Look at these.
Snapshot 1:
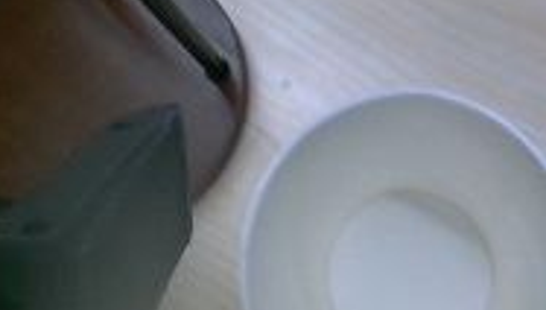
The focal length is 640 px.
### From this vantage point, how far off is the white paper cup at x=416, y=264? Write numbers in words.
twenty centimetres

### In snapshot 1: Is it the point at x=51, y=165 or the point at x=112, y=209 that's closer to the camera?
the point at x=112, y=209

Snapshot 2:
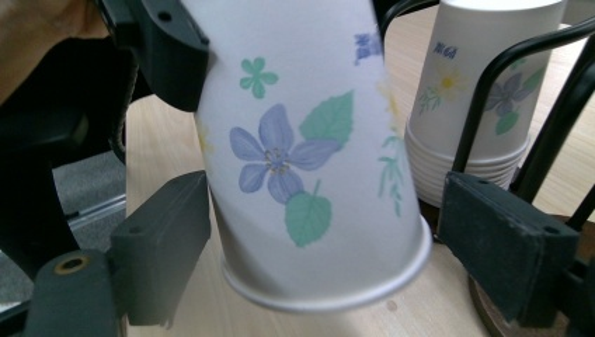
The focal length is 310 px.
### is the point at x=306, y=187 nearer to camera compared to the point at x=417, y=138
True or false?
true

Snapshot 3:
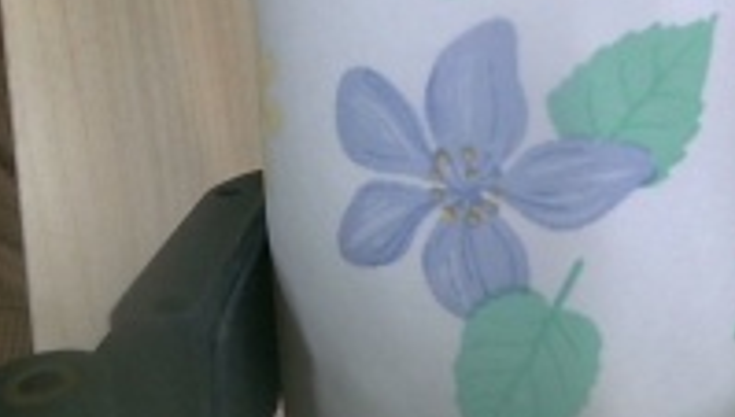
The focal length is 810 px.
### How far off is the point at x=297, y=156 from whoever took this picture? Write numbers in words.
six centimetres

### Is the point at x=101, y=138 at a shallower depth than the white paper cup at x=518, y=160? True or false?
false

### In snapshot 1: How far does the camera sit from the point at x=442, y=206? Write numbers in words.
twenty-one centimetres

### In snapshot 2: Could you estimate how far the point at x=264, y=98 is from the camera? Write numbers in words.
seven centimetres

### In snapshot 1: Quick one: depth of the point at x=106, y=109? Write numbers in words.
twenty-three centimetres

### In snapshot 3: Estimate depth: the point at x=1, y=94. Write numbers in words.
twenty-seven centimetres

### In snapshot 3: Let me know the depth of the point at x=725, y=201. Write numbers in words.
six centimetres

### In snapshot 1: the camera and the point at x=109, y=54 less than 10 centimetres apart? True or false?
false

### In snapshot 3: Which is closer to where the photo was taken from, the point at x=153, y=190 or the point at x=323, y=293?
the point at x=323, y=293

